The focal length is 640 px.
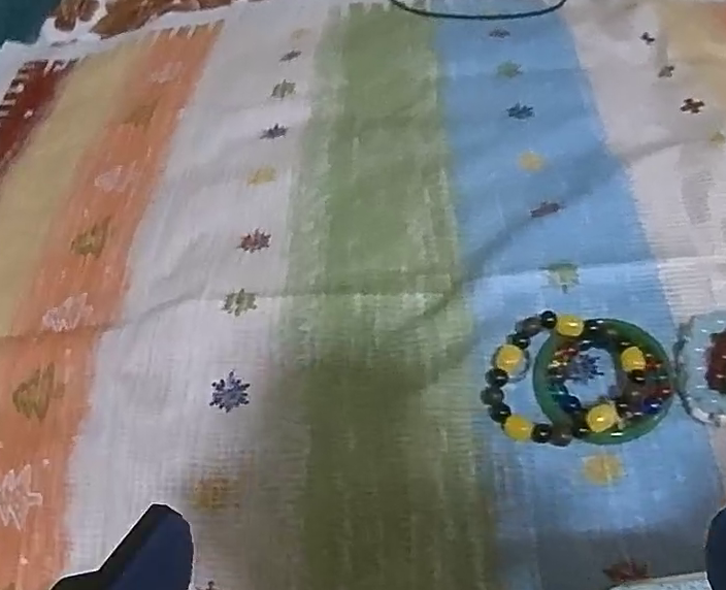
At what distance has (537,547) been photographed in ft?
0.838

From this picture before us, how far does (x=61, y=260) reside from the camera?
0.425 metres

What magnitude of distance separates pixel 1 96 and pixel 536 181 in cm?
58.8

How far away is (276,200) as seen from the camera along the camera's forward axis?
42.7 cm

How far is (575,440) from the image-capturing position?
287mm

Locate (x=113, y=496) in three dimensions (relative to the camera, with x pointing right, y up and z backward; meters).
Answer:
(-0.131, -0.100, -0.297)

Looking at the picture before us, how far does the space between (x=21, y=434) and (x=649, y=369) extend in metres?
0.354

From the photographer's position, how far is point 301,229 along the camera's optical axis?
0.406 m

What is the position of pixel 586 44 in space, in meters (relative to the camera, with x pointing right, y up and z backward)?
(0.193, 0.228, -0.513)

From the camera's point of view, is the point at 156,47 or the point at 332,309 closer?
the point at 332,309

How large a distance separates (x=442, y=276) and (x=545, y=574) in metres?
0.179

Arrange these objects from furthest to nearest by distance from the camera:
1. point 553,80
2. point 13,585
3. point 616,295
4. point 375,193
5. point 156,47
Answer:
point 156,47, point 553,80, point 375,193, point 616,295, point 13,585

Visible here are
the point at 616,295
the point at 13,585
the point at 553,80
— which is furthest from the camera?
the point at 553,80

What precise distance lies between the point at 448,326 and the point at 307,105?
24.8 centimetres

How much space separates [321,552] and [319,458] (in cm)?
4.9

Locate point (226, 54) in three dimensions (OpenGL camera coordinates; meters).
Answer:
(-0.137, 0.233, -0.578)

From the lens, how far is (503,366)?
0.317m

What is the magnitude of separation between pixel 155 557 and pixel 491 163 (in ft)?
1.227

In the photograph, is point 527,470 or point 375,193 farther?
point 375,193

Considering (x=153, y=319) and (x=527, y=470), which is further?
(x=153, y=319)

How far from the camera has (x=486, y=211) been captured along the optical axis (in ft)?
1.297

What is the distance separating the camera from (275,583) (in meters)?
0.259

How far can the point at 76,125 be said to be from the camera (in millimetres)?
546
